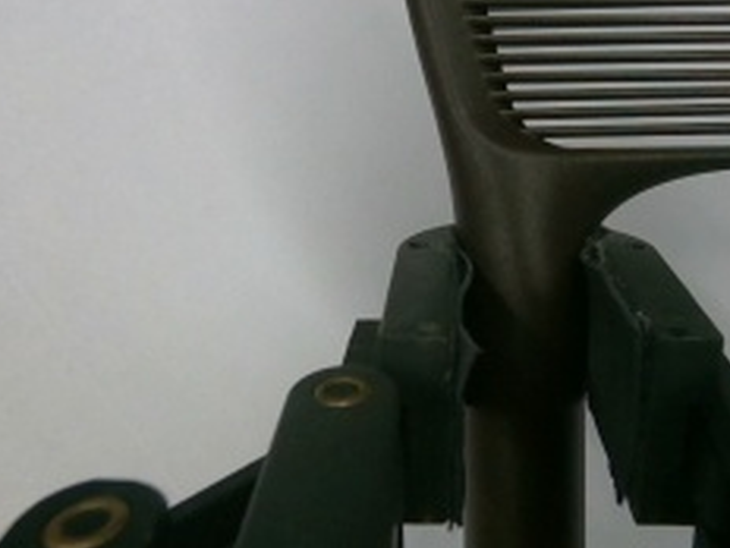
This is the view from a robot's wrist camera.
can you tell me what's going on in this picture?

a dark two-jawed gripper is holding a dark brown, comb-like object by its handle in front of a plain pale grey background.

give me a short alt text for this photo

close-up of gripper jaws clamped around the handle of a brown comb-like object.

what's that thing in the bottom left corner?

it's part of the gripper's dark linkage, with a brass-coloured ring at the joint.

Tell me how far into the scene the spot at (17,190) sits, measured from the camera.

190 mm

